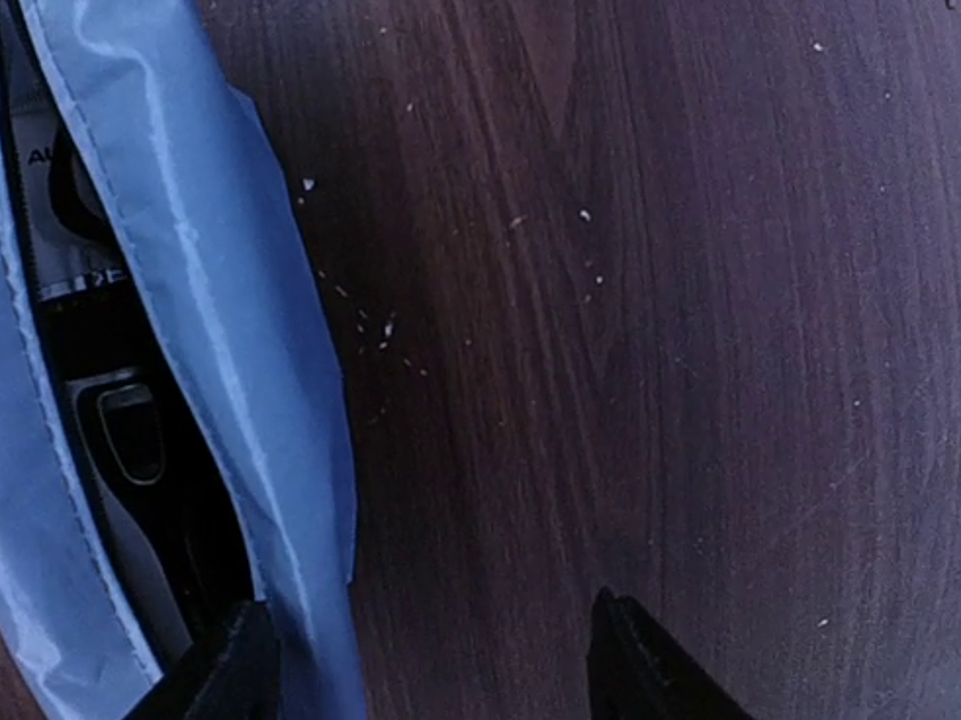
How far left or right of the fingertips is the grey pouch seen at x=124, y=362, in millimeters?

left by 47 millimeters

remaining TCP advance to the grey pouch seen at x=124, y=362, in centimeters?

1.7 centimeters

